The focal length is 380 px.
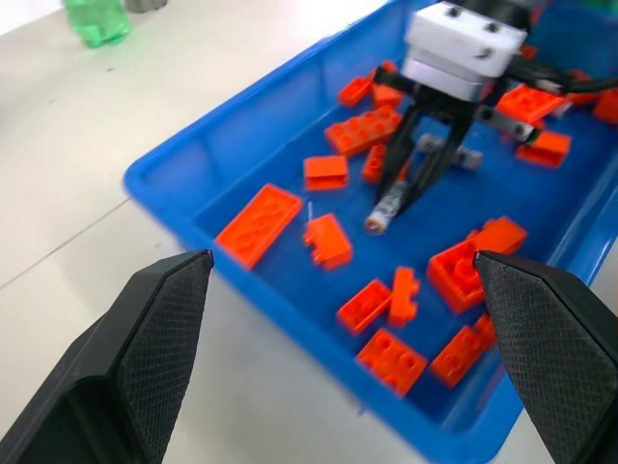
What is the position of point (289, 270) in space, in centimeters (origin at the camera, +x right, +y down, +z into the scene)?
(-1.2, 2.2, 23.7)

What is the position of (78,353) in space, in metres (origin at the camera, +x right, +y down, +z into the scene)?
(-0.036, 0.019, 0.059)

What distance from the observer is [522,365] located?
3.10 inches

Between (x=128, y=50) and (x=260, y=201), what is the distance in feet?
1.01

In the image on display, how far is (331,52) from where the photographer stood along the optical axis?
29.2cm

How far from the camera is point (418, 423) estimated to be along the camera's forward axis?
0.13 metres

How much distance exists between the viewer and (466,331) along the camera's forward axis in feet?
0.65

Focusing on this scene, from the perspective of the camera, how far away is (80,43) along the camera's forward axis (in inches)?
17.64

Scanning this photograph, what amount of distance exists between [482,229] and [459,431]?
0.443ft

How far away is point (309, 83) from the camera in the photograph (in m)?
0.29

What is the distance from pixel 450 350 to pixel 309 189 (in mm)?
141

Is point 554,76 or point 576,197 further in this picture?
point 576,197

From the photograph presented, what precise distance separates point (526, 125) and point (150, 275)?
0.23 metres

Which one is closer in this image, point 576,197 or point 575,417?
point 575,417

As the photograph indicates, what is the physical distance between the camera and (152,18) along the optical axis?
1.538ft

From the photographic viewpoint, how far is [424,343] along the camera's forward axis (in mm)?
204

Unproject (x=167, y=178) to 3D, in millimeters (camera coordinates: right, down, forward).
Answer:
(-87, -35, 236)

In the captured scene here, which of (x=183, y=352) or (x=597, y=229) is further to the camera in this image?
(x=597, y=229)

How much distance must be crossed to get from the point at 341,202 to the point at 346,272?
0.184 ft

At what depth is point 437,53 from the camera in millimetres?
181

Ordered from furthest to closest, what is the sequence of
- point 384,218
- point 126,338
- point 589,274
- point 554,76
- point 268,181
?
point 268,181 → point 384,218 → point 554,76 → point 589,274 → point 126,338

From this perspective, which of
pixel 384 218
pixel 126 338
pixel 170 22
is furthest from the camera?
pixel 170 22

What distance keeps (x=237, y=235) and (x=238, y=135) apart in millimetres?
72
